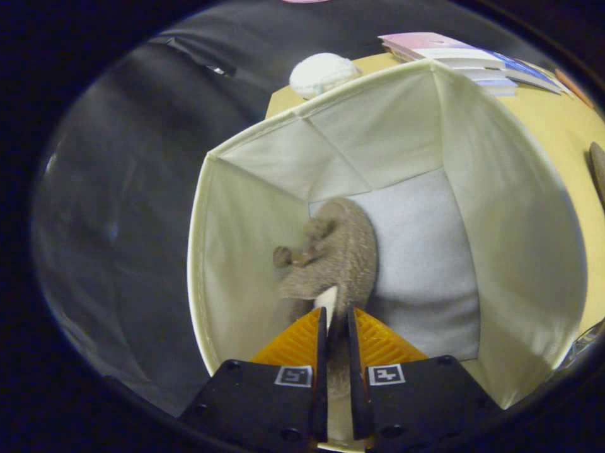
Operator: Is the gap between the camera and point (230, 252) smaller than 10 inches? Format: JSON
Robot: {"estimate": true}
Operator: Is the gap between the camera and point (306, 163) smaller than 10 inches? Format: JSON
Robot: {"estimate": true}
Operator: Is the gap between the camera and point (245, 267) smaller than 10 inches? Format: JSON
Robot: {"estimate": true}
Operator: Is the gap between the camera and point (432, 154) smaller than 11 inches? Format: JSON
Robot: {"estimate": true}
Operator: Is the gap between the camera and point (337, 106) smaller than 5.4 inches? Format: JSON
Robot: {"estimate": true}
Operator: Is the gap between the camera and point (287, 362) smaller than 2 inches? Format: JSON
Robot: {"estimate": false}
